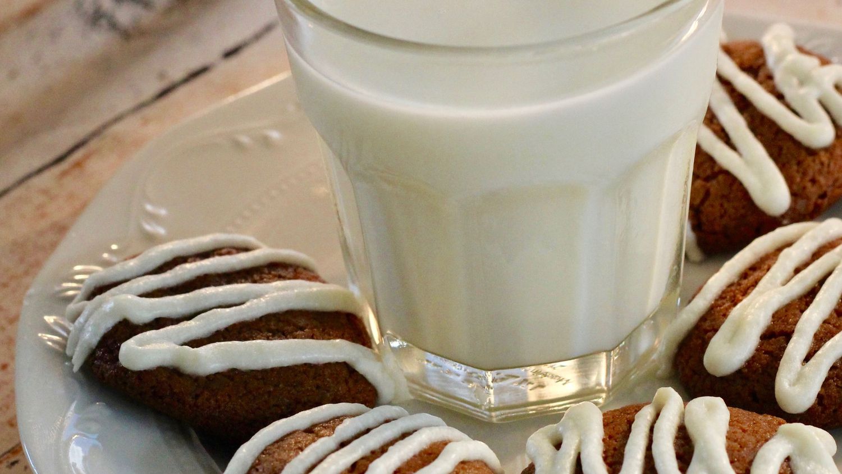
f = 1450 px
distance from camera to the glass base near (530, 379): 28 centimeters
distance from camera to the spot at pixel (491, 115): 23 centimeters
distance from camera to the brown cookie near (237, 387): 26 centimeters
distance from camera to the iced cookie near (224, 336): 26 centimeters
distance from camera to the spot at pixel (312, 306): 27 centimeters
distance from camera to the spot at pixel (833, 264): 27 centimeters
